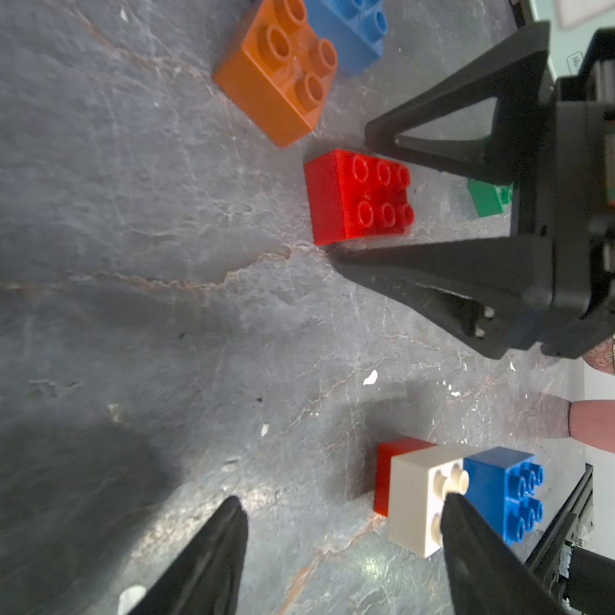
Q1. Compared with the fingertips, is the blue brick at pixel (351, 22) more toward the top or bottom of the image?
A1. The blue brick at pixel (351, 22) is closer to the top edge than the fingertips.

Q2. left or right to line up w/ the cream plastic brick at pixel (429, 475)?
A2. right

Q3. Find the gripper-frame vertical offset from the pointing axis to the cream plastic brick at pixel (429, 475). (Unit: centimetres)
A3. It's 2.9 cm down.

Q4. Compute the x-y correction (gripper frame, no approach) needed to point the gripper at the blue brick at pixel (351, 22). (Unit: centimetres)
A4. Move 0.4 cm right and 12.3 cm up.

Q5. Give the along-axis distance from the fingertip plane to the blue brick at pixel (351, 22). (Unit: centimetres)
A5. About 10.9 cm along the axis.

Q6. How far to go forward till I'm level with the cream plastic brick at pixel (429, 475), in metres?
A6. Roughly 0.033 m.

